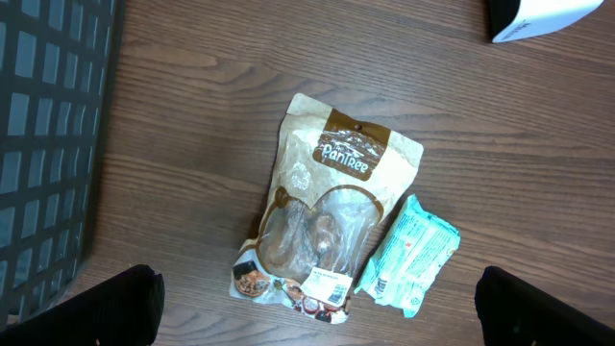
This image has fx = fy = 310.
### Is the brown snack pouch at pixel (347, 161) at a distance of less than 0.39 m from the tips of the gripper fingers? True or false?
true

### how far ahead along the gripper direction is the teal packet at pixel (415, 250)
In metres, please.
0.197

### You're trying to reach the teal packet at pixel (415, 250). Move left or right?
right

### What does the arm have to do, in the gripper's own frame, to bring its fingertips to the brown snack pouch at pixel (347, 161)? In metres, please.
0.041 right, then 0.064 down, then 0.236 forward

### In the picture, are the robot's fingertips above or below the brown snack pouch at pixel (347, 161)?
below

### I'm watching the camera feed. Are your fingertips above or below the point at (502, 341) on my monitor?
above

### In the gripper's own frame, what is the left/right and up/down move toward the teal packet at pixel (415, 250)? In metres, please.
0.116 right, then 0.151 down

